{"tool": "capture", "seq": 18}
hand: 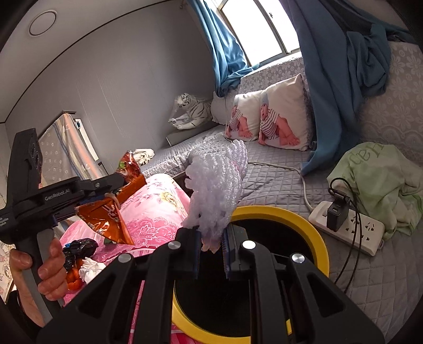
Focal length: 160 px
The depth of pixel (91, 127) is 1.91 m.
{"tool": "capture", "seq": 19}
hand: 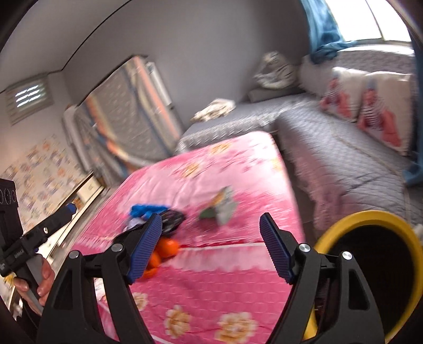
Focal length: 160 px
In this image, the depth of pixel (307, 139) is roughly 0.68 m.
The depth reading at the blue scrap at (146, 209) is 0.38 m.
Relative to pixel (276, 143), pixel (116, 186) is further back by 1.24 m.
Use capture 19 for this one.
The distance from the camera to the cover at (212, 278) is 0.20 m.
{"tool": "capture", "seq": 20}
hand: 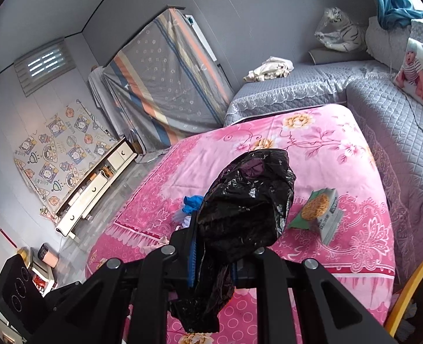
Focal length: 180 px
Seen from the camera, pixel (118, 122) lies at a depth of 2.69 m.
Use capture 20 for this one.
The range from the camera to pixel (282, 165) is 0.10 m.
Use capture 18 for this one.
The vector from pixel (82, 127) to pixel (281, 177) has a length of 2.58 m.
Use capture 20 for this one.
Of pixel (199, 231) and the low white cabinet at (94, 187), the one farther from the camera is the low white cabinet at (94, 187).
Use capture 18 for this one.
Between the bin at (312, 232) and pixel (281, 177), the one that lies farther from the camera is pixel (281, 177).
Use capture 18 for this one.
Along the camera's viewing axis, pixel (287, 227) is 0.26 m out.
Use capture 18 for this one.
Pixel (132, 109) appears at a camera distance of 2.06 m.
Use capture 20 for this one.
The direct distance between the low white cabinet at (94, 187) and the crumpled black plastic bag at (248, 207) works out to 2.88 m.
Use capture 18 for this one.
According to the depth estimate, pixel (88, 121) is 1.86 m from the camera.
